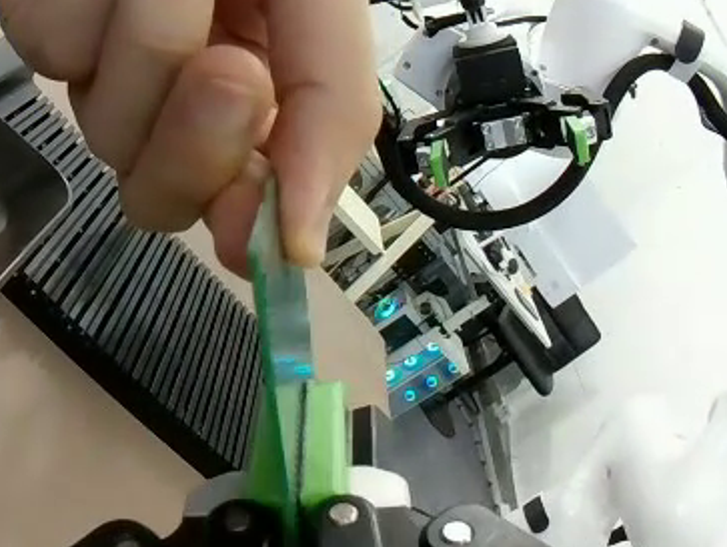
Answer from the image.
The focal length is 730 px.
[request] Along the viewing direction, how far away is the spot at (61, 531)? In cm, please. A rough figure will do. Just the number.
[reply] 34
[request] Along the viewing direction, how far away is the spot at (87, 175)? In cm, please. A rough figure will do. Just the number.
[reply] 52
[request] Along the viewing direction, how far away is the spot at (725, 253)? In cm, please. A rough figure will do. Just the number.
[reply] 362
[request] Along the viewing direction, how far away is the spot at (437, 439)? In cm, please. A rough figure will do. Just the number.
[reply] 341
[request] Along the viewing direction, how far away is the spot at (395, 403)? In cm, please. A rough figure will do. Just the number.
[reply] 304
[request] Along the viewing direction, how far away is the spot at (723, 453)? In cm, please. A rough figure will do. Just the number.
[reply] 72
